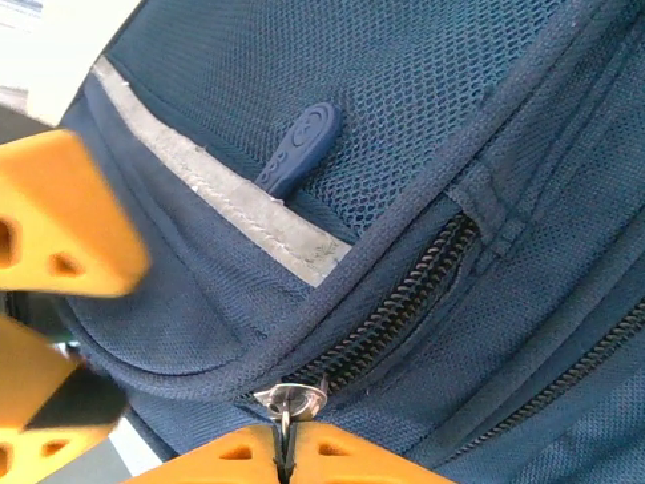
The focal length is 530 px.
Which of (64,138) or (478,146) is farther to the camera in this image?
(64,138)

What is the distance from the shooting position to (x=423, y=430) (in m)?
0.11

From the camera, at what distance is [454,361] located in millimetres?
102

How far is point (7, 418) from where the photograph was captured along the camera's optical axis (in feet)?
0.36

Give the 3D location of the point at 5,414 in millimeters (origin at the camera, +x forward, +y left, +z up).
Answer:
(112, 72, -39)

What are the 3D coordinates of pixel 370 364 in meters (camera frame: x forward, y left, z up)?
(0.095, -0.009, -0.022)

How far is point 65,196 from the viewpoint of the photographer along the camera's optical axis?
4.01 inches

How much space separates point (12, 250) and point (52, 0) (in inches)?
22.29

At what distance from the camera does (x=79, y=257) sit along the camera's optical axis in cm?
9.9

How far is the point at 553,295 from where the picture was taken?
10.0 cm

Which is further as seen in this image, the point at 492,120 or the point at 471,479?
the point at 471,479

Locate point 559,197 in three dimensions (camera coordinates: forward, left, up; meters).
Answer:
(0.096, -0.042, 0.008)

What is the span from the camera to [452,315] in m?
0.10

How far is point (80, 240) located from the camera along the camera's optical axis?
99 mm

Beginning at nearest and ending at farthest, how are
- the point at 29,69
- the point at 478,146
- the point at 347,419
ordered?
the point at 478,146 → the point at 347,419 → the point at 29,69

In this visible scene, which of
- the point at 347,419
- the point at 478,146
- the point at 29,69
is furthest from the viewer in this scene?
the point at 29,69

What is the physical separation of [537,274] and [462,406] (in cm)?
3.0

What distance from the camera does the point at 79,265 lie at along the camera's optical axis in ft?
0.33

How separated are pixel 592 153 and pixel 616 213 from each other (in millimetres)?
12

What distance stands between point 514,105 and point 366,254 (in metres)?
0.03

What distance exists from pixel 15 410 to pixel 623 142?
0.14 m
